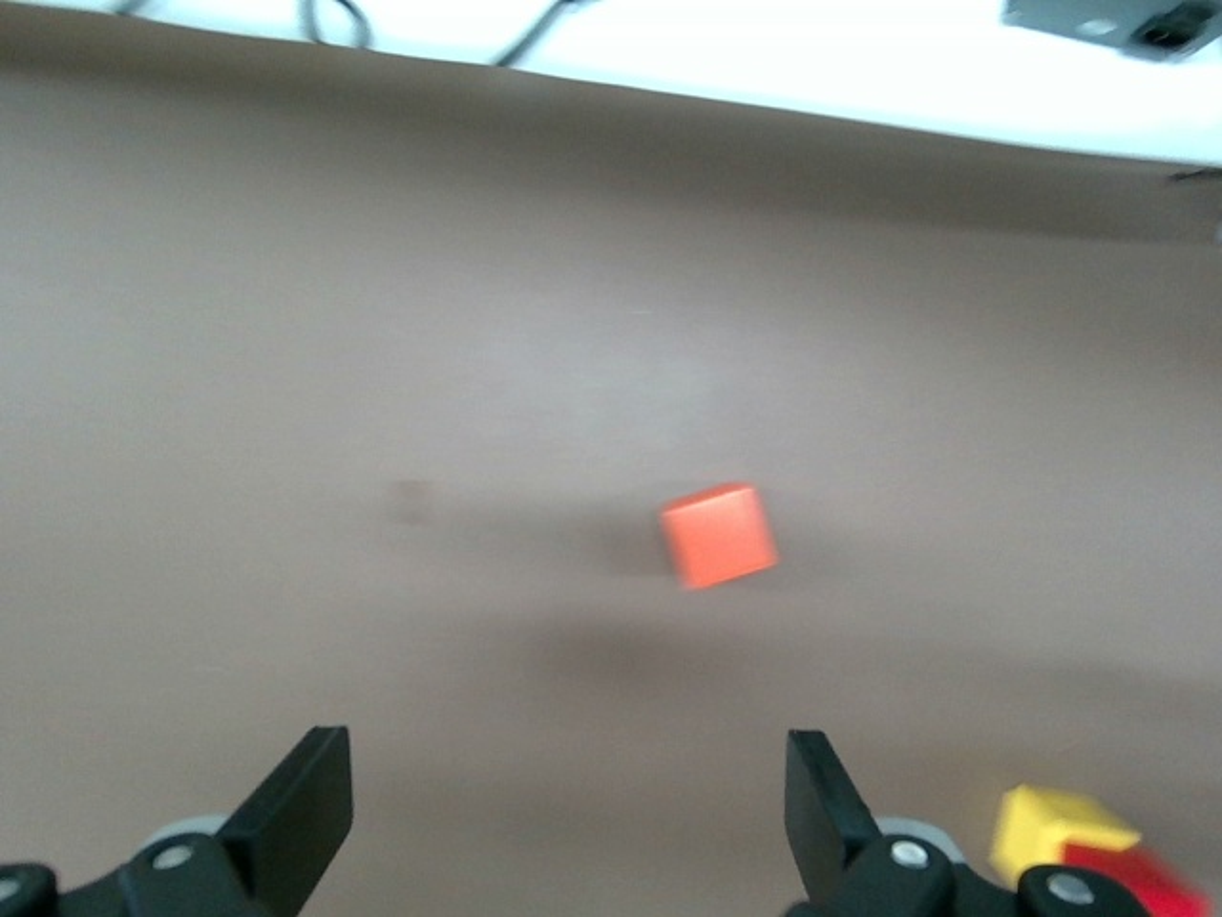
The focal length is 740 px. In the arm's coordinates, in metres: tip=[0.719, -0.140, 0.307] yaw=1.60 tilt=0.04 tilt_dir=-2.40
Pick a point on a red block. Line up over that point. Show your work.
Red block: pixel (1135, 868)
Going straight down, the gripper lands at: (613, 535)
Gap right in the image ≈ 0.298 m
Gap up in the image ≈ -0.189 m
Image right, in the arm's axes = (cos(yaw), sin(yaw)) = (cos(1.60), sin(1.60)) = (-0.029, 1.000)
Image up, in the arm's axes = (-sin(yaw), cos(yaw)) = (-1.000, -0.029)
Move = gap right * image right + gap up * image up = 0.298 * (-0.029, 1.000) + (-0.189) * (-1.000, -0.029) = (0.180, 0.303) m
New position = tip + move = (0.719, -0.140) + (0.180, 0.303) = (0.899, 0.163) m
Distance to move = sqrt(0.180^2 + 0.303^2) = 0.352 m
Lined up to begin with (within 0.02 m)? 0.352 >= 0.02, so no
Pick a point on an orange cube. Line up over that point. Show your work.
Orange cube: pixel (718, 535)
Going straight down, the gripper lands at: (613, 535)
Gap right in the image ≈ 0.063 m
Gap up in the image ≈ 0.005 m
Image right, in the arm's axes = (cos(yaw), sin(yaw)) = (cos(1.60), sin(1.60)) = (-0.029, 1.000)
Image up, in the arm's axes = (-sin(yaw), cos(yaw)) = (-1.000, -0.029)
Move = gap right * image right + gap up * image up = 0.063 * (-0.029, 1.000) + 0.005 * (-1.000, -0.029) = (-0.007, 0.063) m
New position = tip + move = (0.719, -0.140) + (-0.007, 0.063) = (0.712, -0.077) m
Distance to move = sqrt((-0.007)^2 + 0.063^2) = 0.063 m
Lined up to begin with (within 0.02 m)? 0.063 >= 0.02, so no
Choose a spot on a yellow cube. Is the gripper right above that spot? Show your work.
Yellow cube: pixel (1041, 820)
Going straight down, the gripper lands at: (613, 535)
Gap right in the image ≈ 0.254 m
Gap up in the image ≈ -0.169 m
Image right, in the arm's axes = (cos(yaw), sin(yaw)) = (cos(1.60), sin(1.60)) = (-0.029, 1.000)
Image up, in the arm's axes = (-sin(yaw), cos(yaw)) = (-1.000, -0.029)
Move = gap right * image right + gap up * image up = 0.254 * (-0.029, 1.000) + (-0.169) * (-1.000, -0.029) = (0.162, 0.259) m
New position = tip + move = (0.719, -0.140) + (0.162, 0.259) = (0.881, 0.119) m
Distance to move = sqrt(0.162^2 + 0.259^2) = 0.305 m
Lined up (within 0.02 m)? 0.305 >= 0.02, so no
